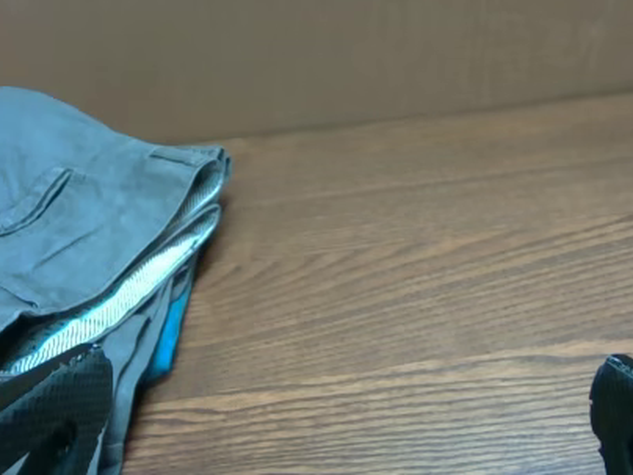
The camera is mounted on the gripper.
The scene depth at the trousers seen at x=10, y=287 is 27 cm.
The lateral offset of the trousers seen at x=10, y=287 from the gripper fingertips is 19 cm to the left.
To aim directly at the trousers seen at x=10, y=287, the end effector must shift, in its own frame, down.
